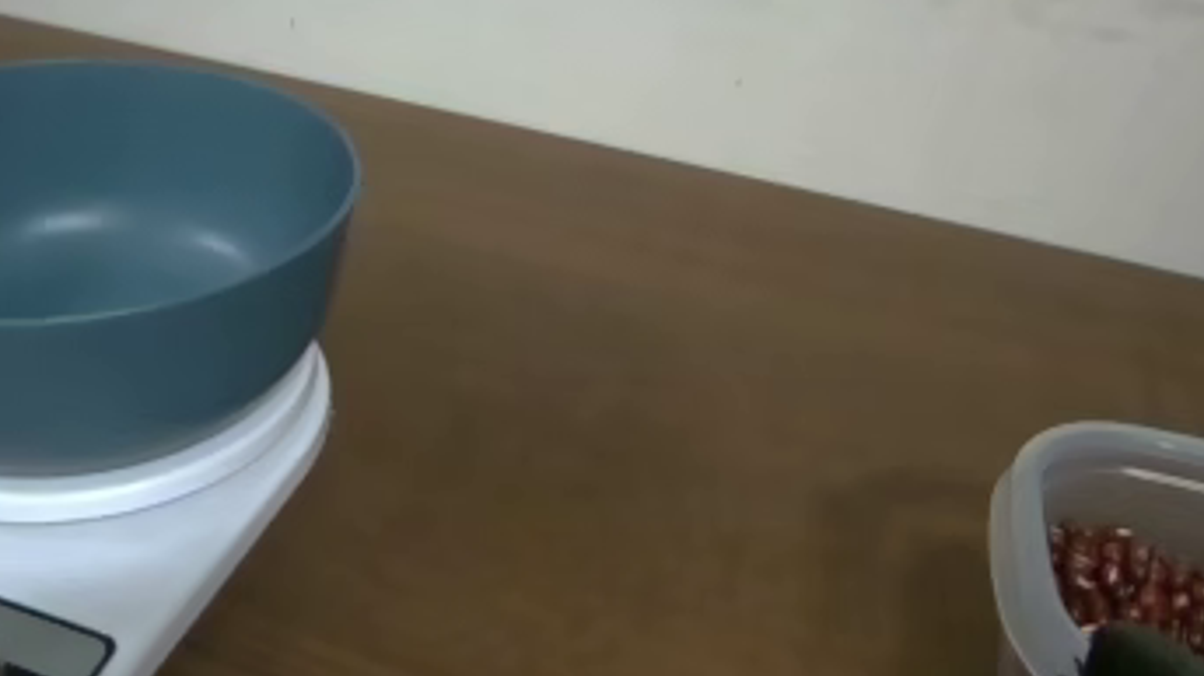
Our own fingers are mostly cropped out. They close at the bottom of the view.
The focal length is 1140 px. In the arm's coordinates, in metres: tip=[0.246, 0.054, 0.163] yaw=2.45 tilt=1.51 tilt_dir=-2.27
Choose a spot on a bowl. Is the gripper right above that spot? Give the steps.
Bowl: at (33, 236)
Going straight down, the gripper lands: below the image
Error right in the image ≈ -0.168 m
Error up in the image ≈ 0.281 m
Image right, in the arm's axes = (cos(yaw), sin(yaw)) = (cos(2.45), sin(2.45)) = (-0.770, 0.638)
Image up, in the arm's axes = (-sin(yaw), cos(yaw)) = (-0.638, -0.770)
Move = error right × image right + error up × image up = -0.168 × (-0.770, 0.638) + 0.281 × (-0.638, -0.770) = (-0.050, -0.324) m
Target = tip + move = (0.246, 0.054) + (-0.050, -0.324) = (0.196, -0.270) m
Length of the move = √((-0.050)² + (-0.324)²) = 0.328 m
Lined up (within 0.02 m)? 0.328 ≥ 0.02, so no
